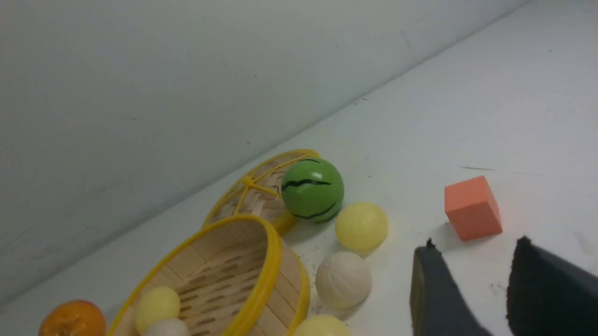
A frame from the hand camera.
In this image, the depth of the surface at (428, 263) is roughly 0.10 m.
The z-distance from the camera to the surface at (214, 320) is 0.44 m.
The Euclidean distance from the surface at (407, 200) to the surface at (168, 80) measures 0.49 m.
Along the optical axis, the surface at (76, 309) lies beyond the surface at (333, 235) by 0.12 m.
